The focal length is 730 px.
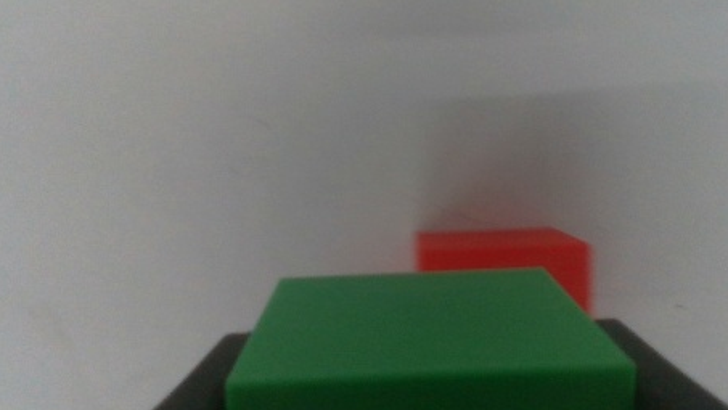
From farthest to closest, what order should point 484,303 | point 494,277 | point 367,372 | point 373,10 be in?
1. point 373,10
2. point 494,277
3. point 484,303
4. point 367,372

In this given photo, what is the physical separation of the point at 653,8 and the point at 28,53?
0.694 feet

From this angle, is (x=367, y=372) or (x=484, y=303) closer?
(x=367, y=372)

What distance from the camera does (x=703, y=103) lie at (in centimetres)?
24.4

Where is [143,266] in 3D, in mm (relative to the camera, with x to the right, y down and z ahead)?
(-75, 21, 255)

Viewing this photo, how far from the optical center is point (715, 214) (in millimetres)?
245

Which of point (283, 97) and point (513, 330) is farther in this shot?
point (283, 97)

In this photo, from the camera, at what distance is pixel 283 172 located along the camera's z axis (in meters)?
0.251

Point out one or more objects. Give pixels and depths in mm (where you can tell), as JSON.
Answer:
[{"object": "red cube", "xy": [507, 259]}, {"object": "green cube", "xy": [433, 377], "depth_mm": 95}]

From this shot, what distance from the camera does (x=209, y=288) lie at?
254mm

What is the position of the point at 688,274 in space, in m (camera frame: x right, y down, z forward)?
(0.113, 0.024, 0.247)

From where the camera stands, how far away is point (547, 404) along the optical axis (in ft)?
0.313

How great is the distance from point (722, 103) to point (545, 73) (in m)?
0.062

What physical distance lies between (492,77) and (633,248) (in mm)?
77

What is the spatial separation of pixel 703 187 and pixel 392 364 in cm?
18.7

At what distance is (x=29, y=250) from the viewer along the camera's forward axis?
25.6 cm

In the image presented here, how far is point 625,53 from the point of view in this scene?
24.4cm

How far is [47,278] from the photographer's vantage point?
0.257 metres
